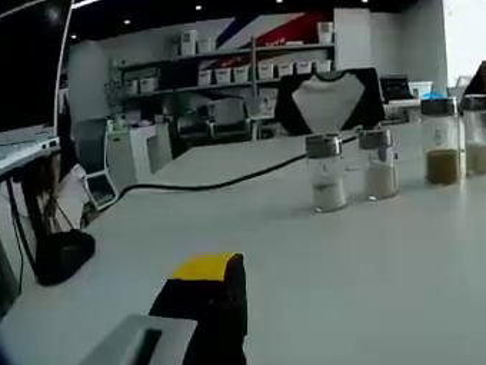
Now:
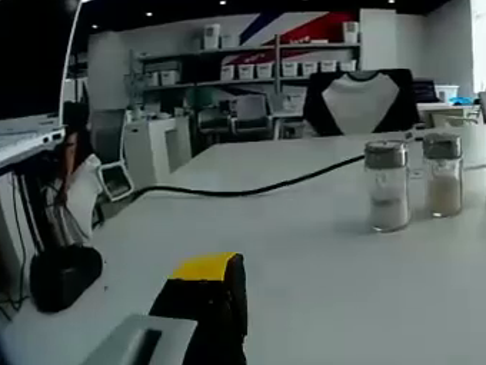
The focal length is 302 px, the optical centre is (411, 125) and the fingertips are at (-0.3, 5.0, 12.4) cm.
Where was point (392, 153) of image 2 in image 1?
[326, 144]
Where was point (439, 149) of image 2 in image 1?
[369, 139]
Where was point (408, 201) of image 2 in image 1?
[344, 185]
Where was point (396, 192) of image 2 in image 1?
[333, 178]
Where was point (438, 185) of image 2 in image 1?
[374, 172]
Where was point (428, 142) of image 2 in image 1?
[362, 134]
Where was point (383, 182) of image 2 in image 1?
[325, 171]
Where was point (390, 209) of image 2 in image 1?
[327, 192]
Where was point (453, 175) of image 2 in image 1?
[387, 163]
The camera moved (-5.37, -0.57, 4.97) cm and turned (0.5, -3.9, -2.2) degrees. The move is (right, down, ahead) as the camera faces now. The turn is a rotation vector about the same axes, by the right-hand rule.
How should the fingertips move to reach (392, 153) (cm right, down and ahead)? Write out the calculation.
Match in image 1: (326, 144)
Lens distortion: small
Without the rotation = (326, 144) rotated by (-0.5, 3.9, 2.2) degrees = (347, 143)
Parallax in x = 347 - 392 = -45 px
Pixels from centre = 347 - 411 = -64 px
Depth = (focal length * move right - pixels from centre * move ahead) / parallax = (302 * (-5.37) - (-64) * 4.97) / (-45) = (-1621.74 - (-318.08)) / (-45) = -1303.66 / (-45) = 29.0 cm
Right of the camera = (x - centre x) * depth / focal length = (392 - 411) * 29.0 / 302 = -1.8 cm
Down from the camera = (y - centre y) * depth / focal length = (153 - 125) * 29.0 / 302 = 2.7 cm
Offset = (right, down, depth) - fingertips = (-1.8, 2.7, 29.0) - (-0.3, 5.0, 12.4) = (-1.5, -2.3, 16.6) cm
Between the fingers? no
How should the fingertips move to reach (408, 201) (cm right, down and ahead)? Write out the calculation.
Match in image 1: (344, 185)
Lens distortion: small
Without the rotation = (344, 185) rotated by (-0.5, 3.9, 2.2) degrees = (363, 185)
Parallax in x = 363 - 408 = -45 px
Pixels from centre = 363 - 411 = -48 px
Depth = (focal length * move right - pixels from centre * move ahead) / parallax = (302 * (-5.37) - (-48) * 4.97) / (-45) = (-1621.74 - (-238.56)) / (-45) = -1383.18 / (-45) = 30.7 cm
Right of the camera ~ -0.4 cm
Down from the camera ~ 7.9 cm
Offset = (right, down, depth) - fingertips = (-0.4, 7.9, 30.7) - (-0.3, 5.0, 12.4) = (-0.1, 2.9, 18.3) cm
Between the fingers? no
